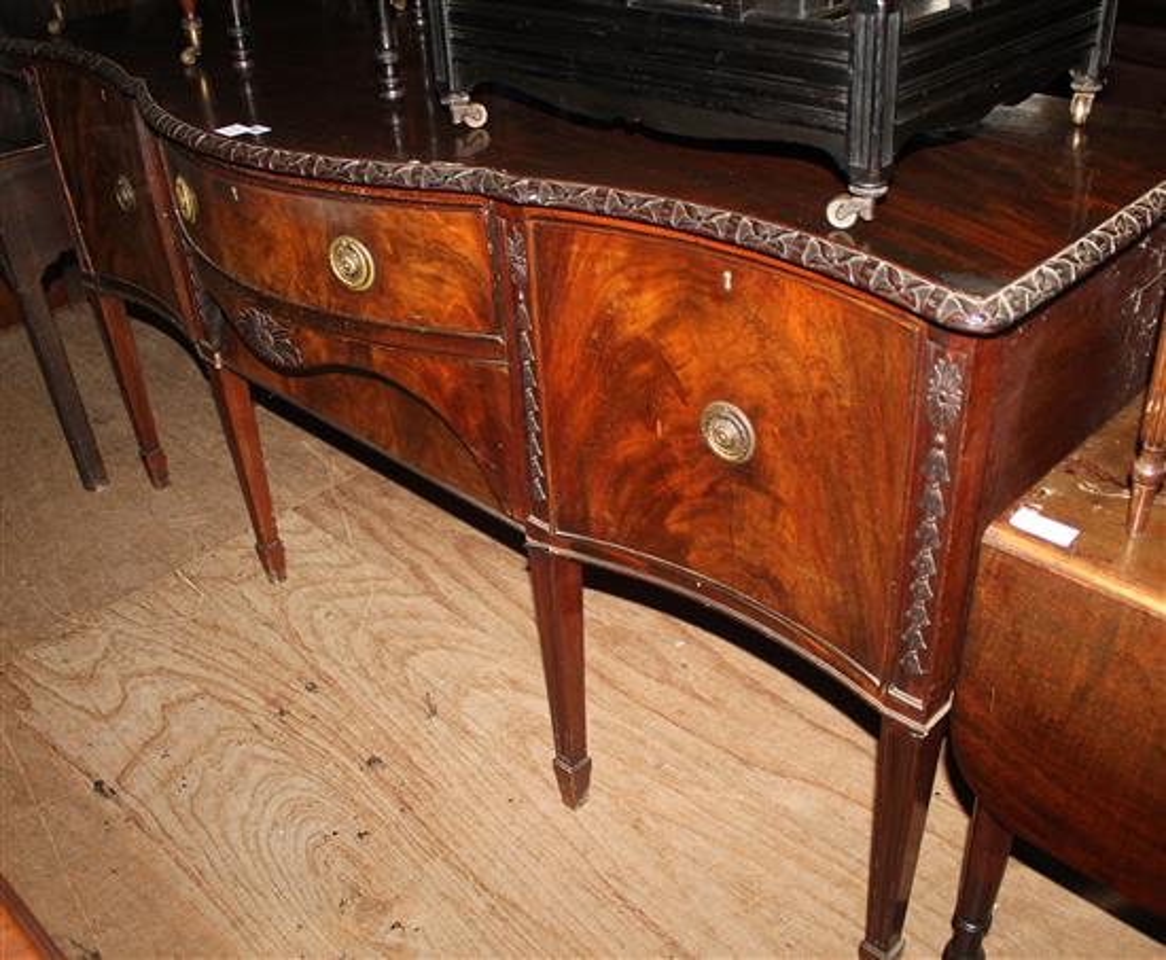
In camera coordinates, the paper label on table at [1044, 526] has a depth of 232.8 cm.
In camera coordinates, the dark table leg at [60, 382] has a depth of 408.2 cm.
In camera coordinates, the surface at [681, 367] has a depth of 248.9 cm.
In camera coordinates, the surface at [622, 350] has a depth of 254.4 cm.
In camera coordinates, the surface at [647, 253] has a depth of 244.7 cm.
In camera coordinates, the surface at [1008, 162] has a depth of 252.9 cm.
